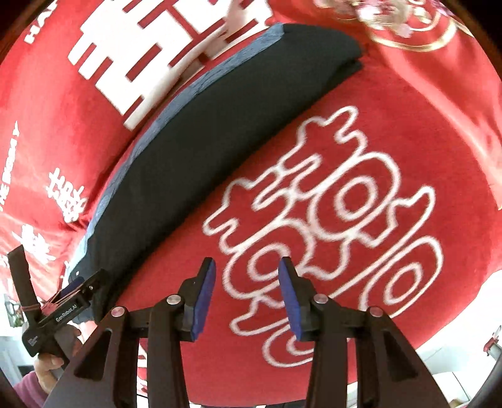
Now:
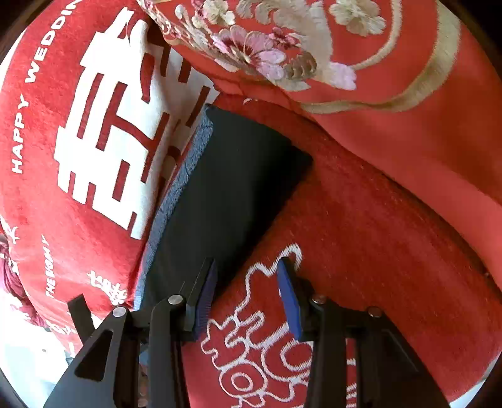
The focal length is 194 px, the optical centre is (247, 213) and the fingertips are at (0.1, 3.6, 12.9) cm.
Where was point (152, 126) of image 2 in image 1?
[204, 24]
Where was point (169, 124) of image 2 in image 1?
[220, 29]
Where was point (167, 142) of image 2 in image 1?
[206, 45]
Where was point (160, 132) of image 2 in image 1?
[209, 32]
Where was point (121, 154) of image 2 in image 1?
[158, 38]
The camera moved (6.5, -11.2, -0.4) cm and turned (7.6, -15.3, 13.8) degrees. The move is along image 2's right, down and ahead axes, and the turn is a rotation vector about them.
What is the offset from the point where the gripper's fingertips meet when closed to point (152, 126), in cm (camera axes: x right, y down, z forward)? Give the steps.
In image 1: (204, 24)
Lens distortion: too large to triangulate
Estimated depth ≈ 23.4 cm
Right of the camera ≈ -13.7 cm
Down from the camera ≈ -12.4 cm
From the fingertips = (right, down, depth) - fingertips = (-13.7, -12.4, 23.4) - (0.1, 3.6, 12.9) = (-13.8, -16.0, 10.5) cm
Between the fingers? no
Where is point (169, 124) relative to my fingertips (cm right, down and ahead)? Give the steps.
In image 1: (220, 29)
Lens distortion: too large to triangulate
Estimated depth ≈ 24.1 cm
Right of the camera ≈ -11.1 cm
Down from the camera ≈ -12.6 cm
From the fingertips = (right, down, depth) - fingertips = (-11.1, -12.6, 24.1) - (0.1, 3.6, 12.9) = (-11.2, -16.2, 11.2) cm
Between the fingers? no
